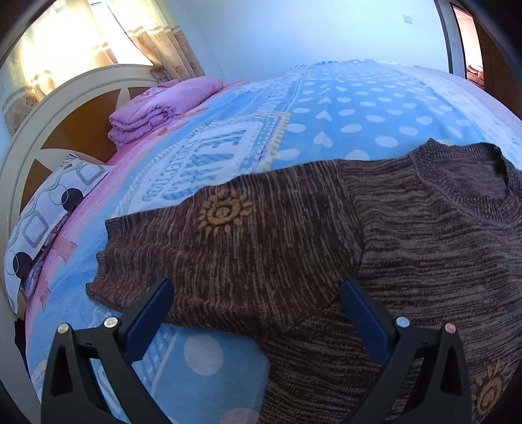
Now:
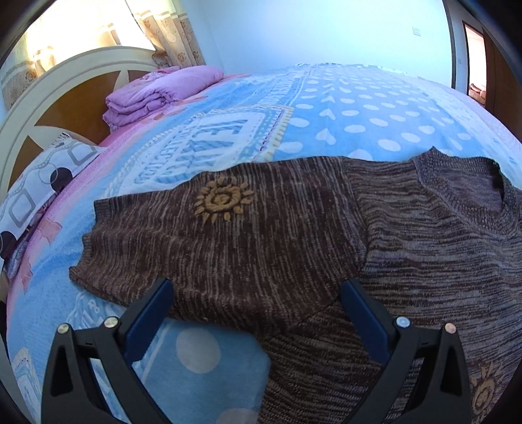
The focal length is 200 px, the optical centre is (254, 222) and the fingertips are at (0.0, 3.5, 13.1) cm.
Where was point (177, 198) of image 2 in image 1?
[182, 214]
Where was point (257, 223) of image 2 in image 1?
[255, 233]
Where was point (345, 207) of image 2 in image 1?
[341, 211]
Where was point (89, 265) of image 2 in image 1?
[104, 280]
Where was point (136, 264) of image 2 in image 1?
[147, 278]
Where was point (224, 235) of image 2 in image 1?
[226, 247]
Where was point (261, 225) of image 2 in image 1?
[259, 235]
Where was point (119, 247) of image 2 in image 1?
[131, 263]
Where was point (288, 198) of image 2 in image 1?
[285, 207]
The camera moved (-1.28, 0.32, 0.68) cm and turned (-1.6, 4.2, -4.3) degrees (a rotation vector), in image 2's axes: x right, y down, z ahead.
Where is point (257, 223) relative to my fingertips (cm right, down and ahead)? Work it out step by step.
Same point in image 1: (255, 233)
Lens distortion: small
Corrected for the turn = (255, 233) rotated by (1.6, -4.2, 4.3) degrees = (240, 227)
Parallax in x = 240 - 257 = -17 px
Pixels from centre = 240 - 254 = -14 px
Depth = (focal length · move right - pixels from centre · move ahead) / parallax = (200 · (-1.28) - (-14) · 0.68) / (-17) = (-256 - (-9.52)) / (-17) = -246.48 / (-17) = 14.5 cm
Right of the camera = (x - centre x) · depth / focal length = (257 - 254) · 14.5 / 200 = 0.2 cm
Down from the camera = (y - centre y) · depth / focal length = (223 - 222) · 14.5 / 200 = 0.1 cm
From the fingertips = (right, down, depth) - fingertips = (0.2, 0.1, 14.5) - (0.0, 3.5, 13.1) = (0.2, -3.4, 1.4) cm
Would closing now pinch that exact spot? no
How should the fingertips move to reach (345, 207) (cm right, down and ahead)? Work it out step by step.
Same point in image 1: (341, 211)
Lens distortion: too large to triangulate
Depth by eye ≈ 13.6 cm
Right of the camera ≈ 6.7 cm
Down from the camera ≈ -1.1 cm
From the fingertips = (right, down, depth) - fingertips = (6.7, -1.1, 13.6) - (0.0, 3.5, 13.1) = (6.7, -4.6, 0.5) cm
Would closing now pinch that exact spot? no
